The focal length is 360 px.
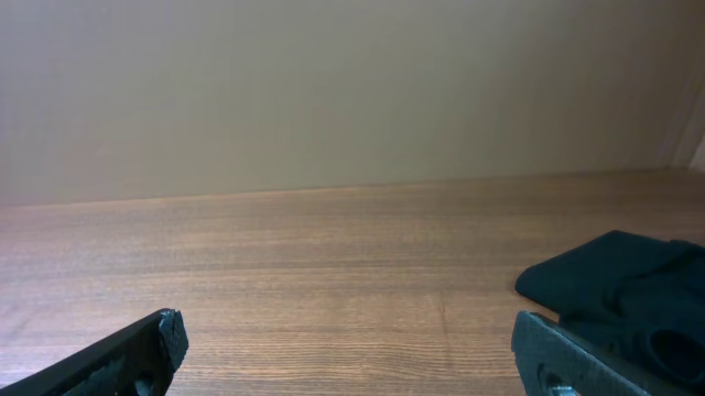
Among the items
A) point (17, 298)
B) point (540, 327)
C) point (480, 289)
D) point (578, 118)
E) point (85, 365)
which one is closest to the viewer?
point (85, 365)

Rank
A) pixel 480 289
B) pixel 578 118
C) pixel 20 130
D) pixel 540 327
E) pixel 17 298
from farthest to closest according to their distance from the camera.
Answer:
pixel 20 130
pixel 578 118
pixel 17 298
pixel 480 289
pixel 540 327

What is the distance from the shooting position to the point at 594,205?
50.7 centimetres

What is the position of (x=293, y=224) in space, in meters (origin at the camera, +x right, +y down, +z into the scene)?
(-0.082, 0.041, 0.527)

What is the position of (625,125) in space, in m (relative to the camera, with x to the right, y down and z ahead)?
(0.438, -0.113, 0.562)

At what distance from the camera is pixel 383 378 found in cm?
28.8

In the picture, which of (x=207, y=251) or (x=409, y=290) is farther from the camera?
(x=207, y=251)

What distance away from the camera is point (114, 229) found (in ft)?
1.836

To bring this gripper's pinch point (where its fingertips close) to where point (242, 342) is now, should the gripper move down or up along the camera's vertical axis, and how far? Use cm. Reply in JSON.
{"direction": "down", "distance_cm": 10.2}

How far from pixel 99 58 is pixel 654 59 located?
82.5 cm

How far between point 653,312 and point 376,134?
40.8 cm

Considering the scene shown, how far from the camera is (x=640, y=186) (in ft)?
1.794

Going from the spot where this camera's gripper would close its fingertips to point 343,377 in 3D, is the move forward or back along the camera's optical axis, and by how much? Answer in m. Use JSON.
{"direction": "forward", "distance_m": 0.197}

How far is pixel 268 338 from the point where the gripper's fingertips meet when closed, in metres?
0.271

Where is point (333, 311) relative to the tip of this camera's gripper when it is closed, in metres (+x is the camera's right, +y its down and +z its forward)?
(-0.016, 0.081, 0.265)

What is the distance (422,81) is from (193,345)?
0.456 metres

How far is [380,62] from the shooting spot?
0.530 m

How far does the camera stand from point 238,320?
0.359 metres

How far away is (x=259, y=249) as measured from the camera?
476 millimetres

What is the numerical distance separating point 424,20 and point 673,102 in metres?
0.407

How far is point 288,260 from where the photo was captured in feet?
1.468

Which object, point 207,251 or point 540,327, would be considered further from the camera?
point 207,251

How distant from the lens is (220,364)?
0.312m

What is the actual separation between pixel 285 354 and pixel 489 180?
0.444 m

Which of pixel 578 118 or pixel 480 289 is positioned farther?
pixel 578 118

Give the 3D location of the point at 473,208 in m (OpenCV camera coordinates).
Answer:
(0.182, 0.017, 0.525)

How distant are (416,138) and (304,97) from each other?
0.191 metres
